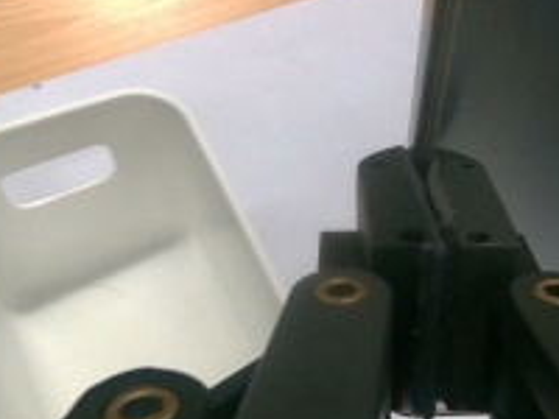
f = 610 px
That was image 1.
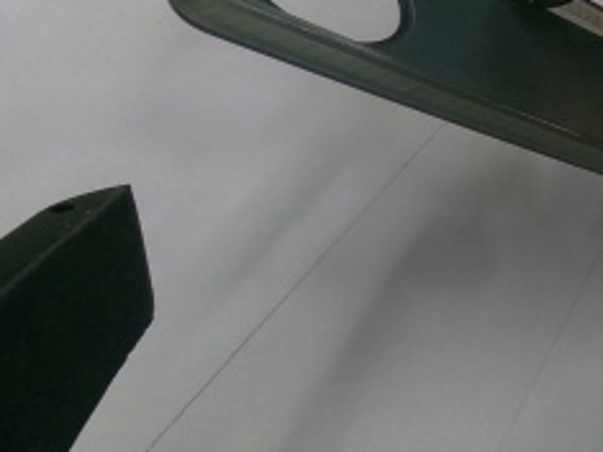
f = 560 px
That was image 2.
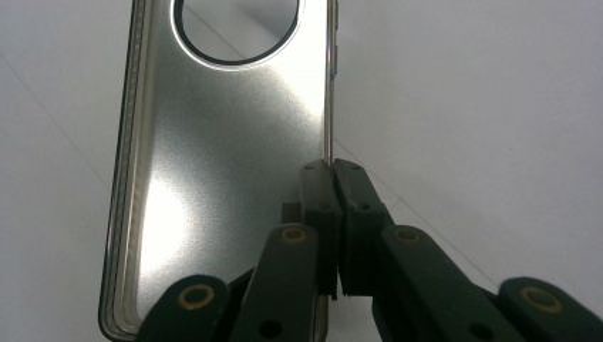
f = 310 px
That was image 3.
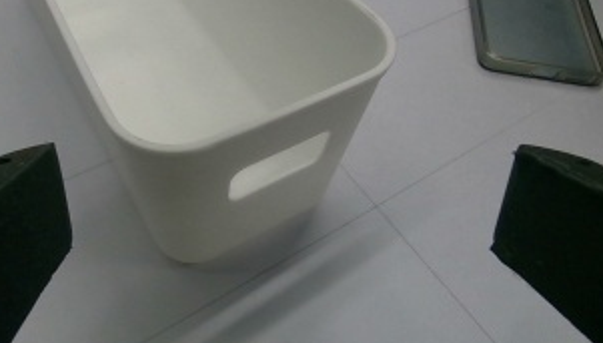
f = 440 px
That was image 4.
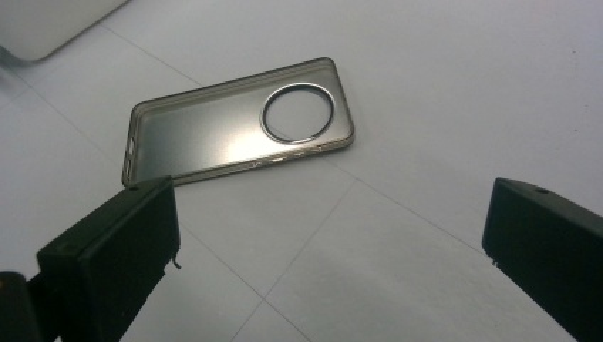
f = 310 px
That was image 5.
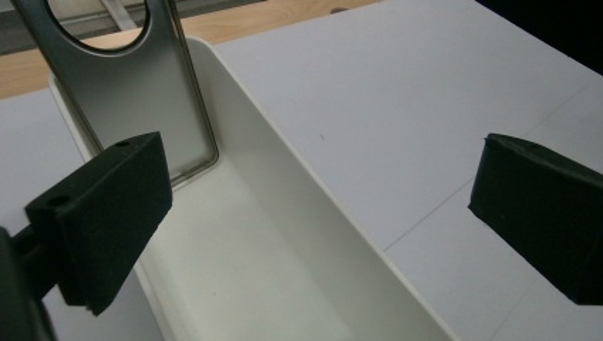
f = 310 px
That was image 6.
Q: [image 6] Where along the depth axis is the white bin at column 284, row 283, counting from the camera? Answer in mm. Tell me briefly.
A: Depth: 219mm.
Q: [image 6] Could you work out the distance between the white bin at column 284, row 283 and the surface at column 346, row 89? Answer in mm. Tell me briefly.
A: About 231mm apart.
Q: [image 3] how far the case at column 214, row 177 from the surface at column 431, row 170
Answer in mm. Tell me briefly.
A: Approximately 95mm.
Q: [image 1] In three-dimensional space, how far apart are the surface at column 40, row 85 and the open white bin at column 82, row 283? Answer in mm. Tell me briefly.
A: Roughly 125mm.
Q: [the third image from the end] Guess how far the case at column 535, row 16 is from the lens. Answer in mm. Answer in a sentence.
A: I'd say 337mm.
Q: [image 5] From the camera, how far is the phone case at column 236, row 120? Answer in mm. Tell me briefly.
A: Estimated at 239mm.
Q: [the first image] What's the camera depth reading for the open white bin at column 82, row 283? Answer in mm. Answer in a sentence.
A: It's 289mm away.
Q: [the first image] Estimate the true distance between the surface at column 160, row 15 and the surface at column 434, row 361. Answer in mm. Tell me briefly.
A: Just about 368mm.
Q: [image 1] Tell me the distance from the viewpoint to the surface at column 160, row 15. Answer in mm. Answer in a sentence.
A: It's roughly 413mm from the lens.
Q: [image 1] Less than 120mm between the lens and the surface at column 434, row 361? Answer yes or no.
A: yes
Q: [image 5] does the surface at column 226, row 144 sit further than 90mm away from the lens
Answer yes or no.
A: yes
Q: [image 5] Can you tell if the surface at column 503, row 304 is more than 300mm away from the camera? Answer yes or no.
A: no
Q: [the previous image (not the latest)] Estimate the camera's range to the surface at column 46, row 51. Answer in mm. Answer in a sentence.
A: It's 302mm away.
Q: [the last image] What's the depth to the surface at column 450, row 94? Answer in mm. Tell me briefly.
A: Maybe 385mm.
